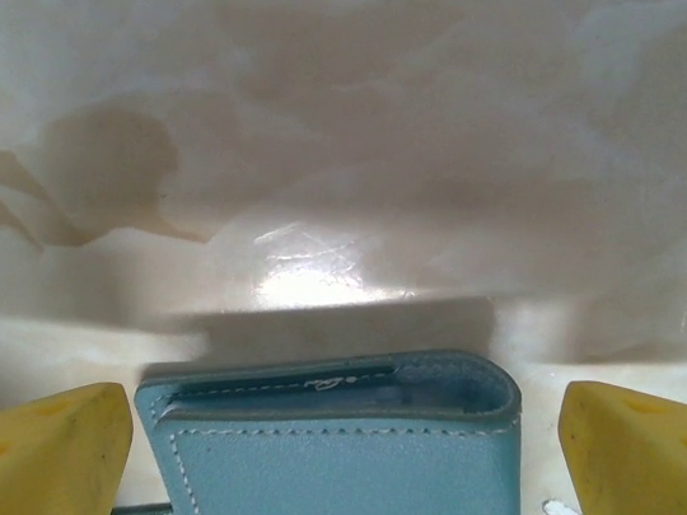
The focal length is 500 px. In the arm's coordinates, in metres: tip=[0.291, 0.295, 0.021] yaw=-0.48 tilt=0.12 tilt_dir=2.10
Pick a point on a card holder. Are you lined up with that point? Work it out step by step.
Card holder: at (391, 435)
Spot straight below the gripper: (345, 406)
Gap right in the image ≈ 0.009 m
Gap up in the image ≈ -0.002 m
Image right, in the arm's axes = (cos(yaw), sin(yaw)) = (cos(-0.48), sin(-0.48)) = (0.887, -0.462)
Image up, in the arm's axes = (-sin(yaw), cos(yaw)) = (0.462, 0.887)
Move = gap right × image right + gap up × image up = 0.009 × (0.887, -0.462) + (-0.002) × (0.462, 0.887) = (0.007, -0.006) m
Goal = tip + move = (0.291, 0.295) + (0.007, -0.006) = (0.298, 0.289) m
Distance to move = √(0.007² + (-0.006)²) = 0.009 m
Lined up (within 0.02 m)? 0.009 < 0.02, so yes
